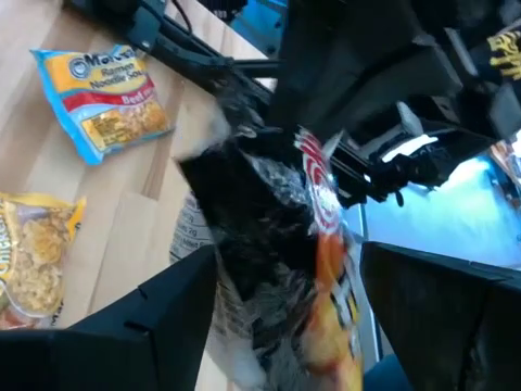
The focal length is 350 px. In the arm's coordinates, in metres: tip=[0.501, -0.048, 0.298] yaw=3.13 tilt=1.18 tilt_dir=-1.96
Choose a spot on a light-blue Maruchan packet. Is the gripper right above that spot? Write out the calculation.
Light-blue Maruchan packet: pixel (98, 86)
Going straight down, the gripper lands at: (287, 260)
Error right in the image ≈ -0.056 m
Error up in the image ≈ 0.267 m
Image right, in the arm's axes = (cos(yaw), sin(yaw)) = (cos(3.13), sin(3.13)) = (-1.000, 0.012)
Image up, in the arm's axes = (-sin(yaw), cos(yaw)) = (-0.012, -1.000)
Move = error right × image right + error up × image up = -0.056 × (-1.000, 0.012) + 0.267 × (-0.012, -1.000) = (0.053, -0.268) m
New position = tip + move = (0.501, -0.048) + (0.053, -0.268) = (0.554, -0.316) m
Length of the move = √(0.053² + (-0.268)²) = 0.273 m
Lined up (within 0.02 m)? 0.273 ≥ 0.02, so no
